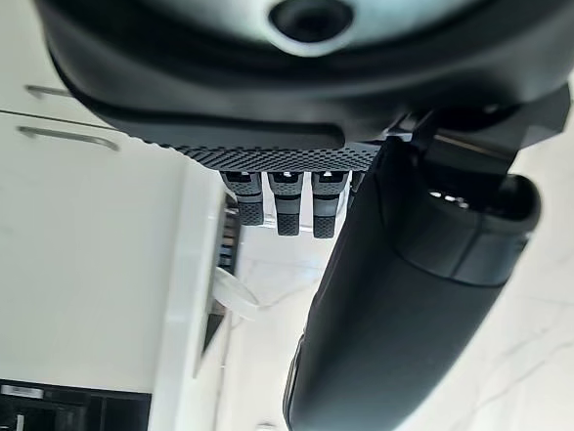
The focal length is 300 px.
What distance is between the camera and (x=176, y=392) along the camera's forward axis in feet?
1.484

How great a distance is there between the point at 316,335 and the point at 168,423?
0.509 m

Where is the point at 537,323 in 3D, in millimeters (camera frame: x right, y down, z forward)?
(861, 373, 940)

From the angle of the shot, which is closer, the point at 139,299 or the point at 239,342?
the point at 139,299

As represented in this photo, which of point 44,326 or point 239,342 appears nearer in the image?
point 44,326

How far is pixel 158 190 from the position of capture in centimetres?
49.0

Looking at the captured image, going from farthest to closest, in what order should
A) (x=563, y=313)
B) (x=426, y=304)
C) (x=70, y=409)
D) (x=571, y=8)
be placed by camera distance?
(x=563, y=313)
(x=70, y=409)
(x=426, y=304)
(x=571, y=8)

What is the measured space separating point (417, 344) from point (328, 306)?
0.023 m

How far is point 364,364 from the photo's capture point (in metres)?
0.072

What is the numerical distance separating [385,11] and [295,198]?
0.441ft

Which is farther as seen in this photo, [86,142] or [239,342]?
[239,342]

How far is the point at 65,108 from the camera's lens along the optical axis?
1.606ft

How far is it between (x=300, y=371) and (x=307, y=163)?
0.071 metres

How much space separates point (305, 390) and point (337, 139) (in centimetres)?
7.2

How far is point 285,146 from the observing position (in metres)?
0.071

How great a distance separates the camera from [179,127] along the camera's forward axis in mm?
66

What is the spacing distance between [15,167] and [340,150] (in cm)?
59.7

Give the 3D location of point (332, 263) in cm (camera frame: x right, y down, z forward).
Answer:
(1.2, 1.2, 7.4)

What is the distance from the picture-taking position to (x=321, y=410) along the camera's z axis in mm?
84

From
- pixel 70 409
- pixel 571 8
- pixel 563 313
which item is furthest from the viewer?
pixel 563 313

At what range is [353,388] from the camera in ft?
0.255

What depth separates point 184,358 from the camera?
1.483 feet

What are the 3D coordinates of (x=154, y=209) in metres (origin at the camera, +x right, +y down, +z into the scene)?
(-0.211, -0.009, 0.490)
